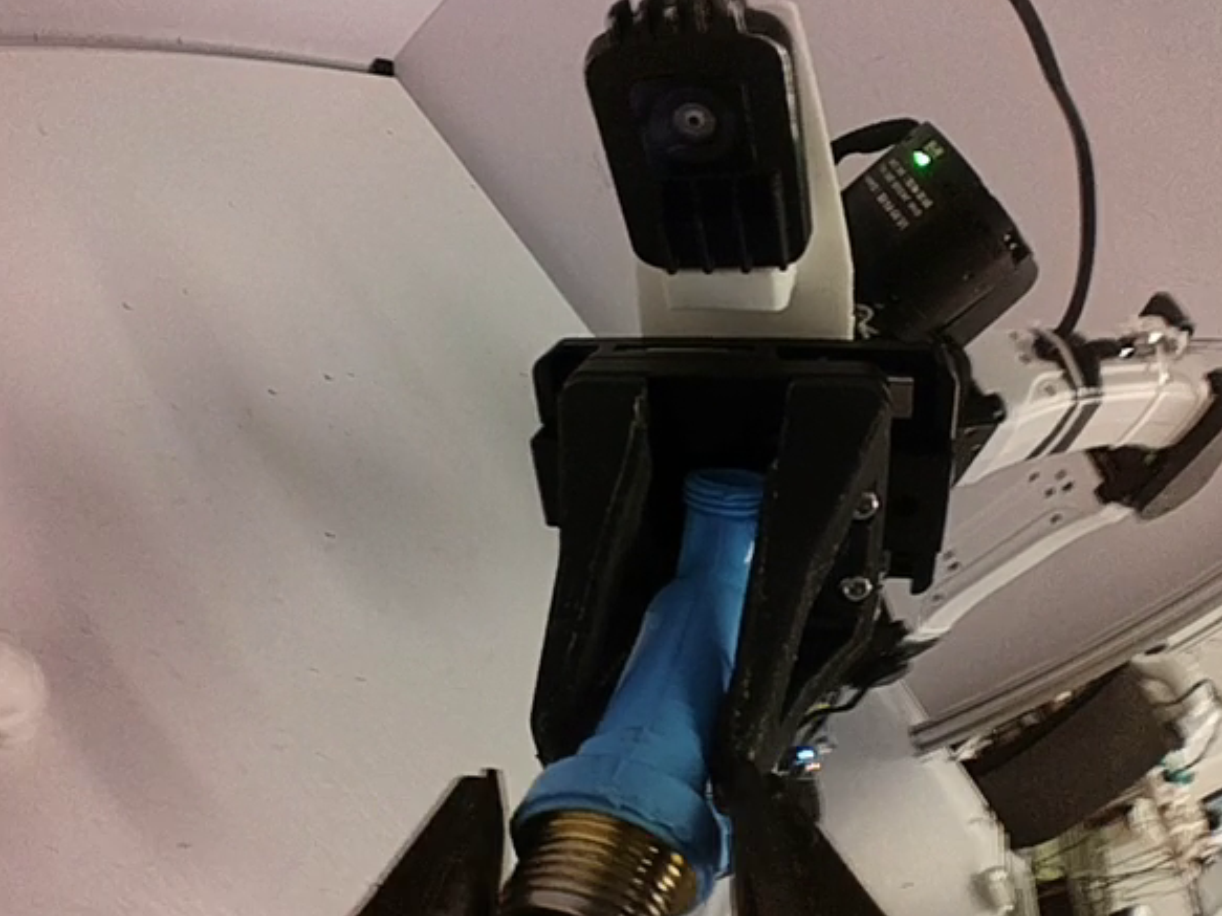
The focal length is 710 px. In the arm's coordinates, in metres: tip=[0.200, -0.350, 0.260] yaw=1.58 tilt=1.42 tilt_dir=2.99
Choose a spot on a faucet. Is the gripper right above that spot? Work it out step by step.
Faucet: pixel (688, 642)
Spot straight below the gripper: (629, 801)
Offset right in the image ≈ 0.002 m
Offset up in the image ≈ 0.024 m
Image right, in the arm's axes = (cos(yaw), sin(yaw)) = (cos(1.58), sin(1.58)) = (-0.009, 1.000)
Image up, in the arm's axes = (-sin(yaw), cos(yaw)) = (-1.000, -0.009)
Move = offset right × image right + offset up × image up = 0.002 × (-0.009, 1.000) + 0.024 × (-1.000, -0.009) = (-0.024, 0.002) m
Goal = tip + move = (0.200, -0.350) + (-0.024, 0.002) = (0.176, -0.348) m
Distance to move = √((-0.024)² + 0.002²) = 0.024 m
Lined up (within 0.02 m)? 0.024 ≥ 0.02, so no
